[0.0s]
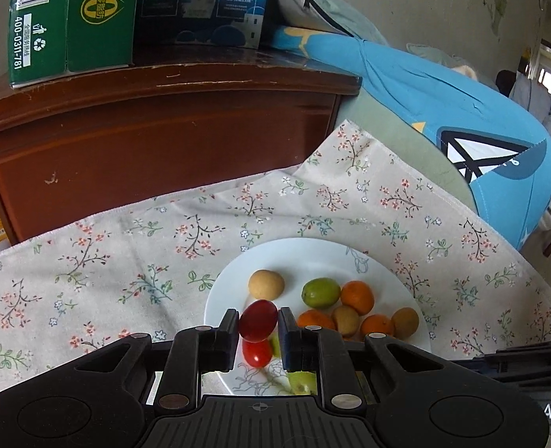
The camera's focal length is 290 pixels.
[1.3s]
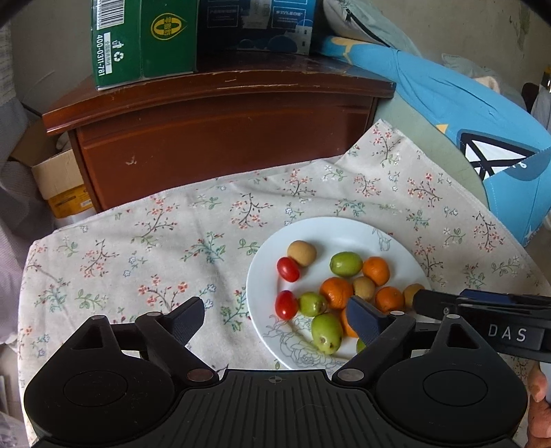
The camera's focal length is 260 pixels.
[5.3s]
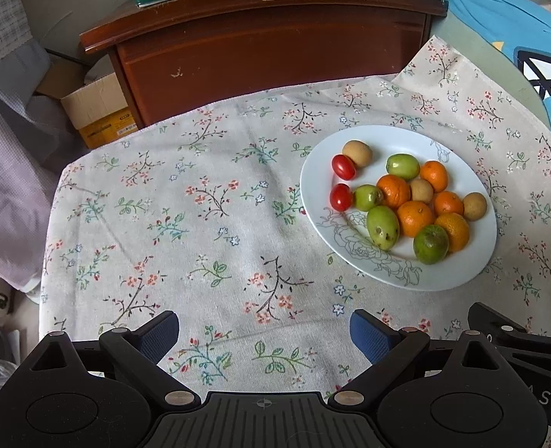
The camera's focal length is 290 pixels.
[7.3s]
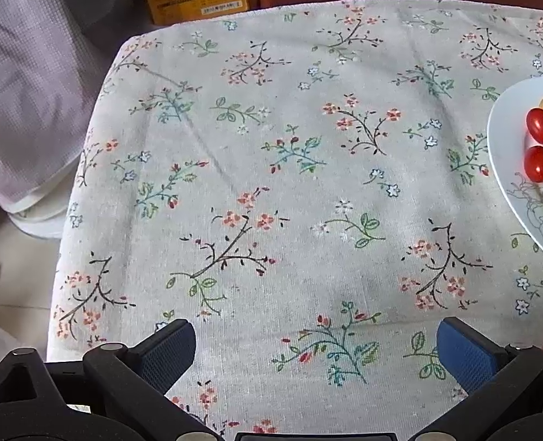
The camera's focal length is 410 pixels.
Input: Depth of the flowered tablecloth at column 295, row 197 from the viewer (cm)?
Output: Somewhere near 24.9cm.
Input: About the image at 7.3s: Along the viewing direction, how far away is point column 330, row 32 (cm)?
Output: That's 33.1cm.
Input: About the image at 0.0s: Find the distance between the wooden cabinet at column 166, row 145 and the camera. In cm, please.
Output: The camera is 29.3cm from the wooden cabinet at column 166, row 145.
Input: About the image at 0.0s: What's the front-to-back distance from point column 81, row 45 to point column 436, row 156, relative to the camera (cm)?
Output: My estimate is 15.3cm.
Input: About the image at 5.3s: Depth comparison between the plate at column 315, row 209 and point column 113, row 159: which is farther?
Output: It's point column 113, row 159.
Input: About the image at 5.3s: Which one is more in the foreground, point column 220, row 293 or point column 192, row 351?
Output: Point column 192, row 351 is nearer the lens.
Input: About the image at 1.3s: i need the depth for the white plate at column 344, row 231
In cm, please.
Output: I'd estimate 31.3cm.
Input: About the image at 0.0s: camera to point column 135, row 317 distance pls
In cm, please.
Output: I'd estimate 21.6cm.
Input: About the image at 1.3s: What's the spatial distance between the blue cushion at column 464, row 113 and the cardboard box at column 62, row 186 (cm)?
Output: About 65.4cm apart.
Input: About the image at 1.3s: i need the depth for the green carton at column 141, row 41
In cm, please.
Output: 17.4cm from the camera.
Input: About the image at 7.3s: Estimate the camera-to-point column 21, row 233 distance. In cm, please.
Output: Estimated at 67.3cm.
